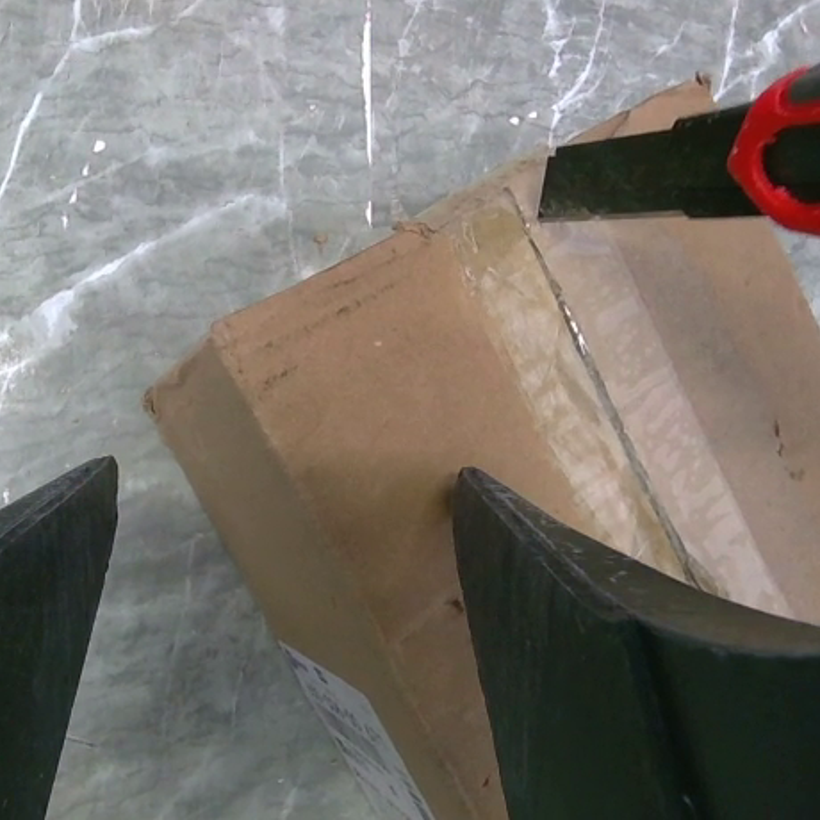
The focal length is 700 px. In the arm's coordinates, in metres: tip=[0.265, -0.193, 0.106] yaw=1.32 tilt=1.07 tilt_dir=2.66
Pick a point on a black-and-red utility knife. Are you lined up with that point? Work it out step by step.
Black-and-red utility knife: pixel (795, 155)
Spot straight below the gripper: (283, 479)
Offset right in the image ≈ 0.070 m
Offset up in the image ≈ 0.056 m
Image right, in the arm's axes = (cos(yaw), sin(yaw)) = (cos(1.32), sin(1.32)) = (0.248, 0.969)
Image up, in the arm's axes = (-sin(yaw), cos(yaw)) = (-0.969, 0.248)
Move = offset right * image right + offset up * image up = 0.070 * (0.248, 0.969) + 0.056 * (-0.969, 0.248) = (-0.037, 0.082) m
New position = tip + move = (0.265, -0.193) + (-0.037, 0.082) = (0.228, -0.111) m
Length of the move = sqrt((-0.037)^2 + 0.082^2) = 0.090 m
Lined up (within 0.02 m)? 0.090 >= 0.02, so no
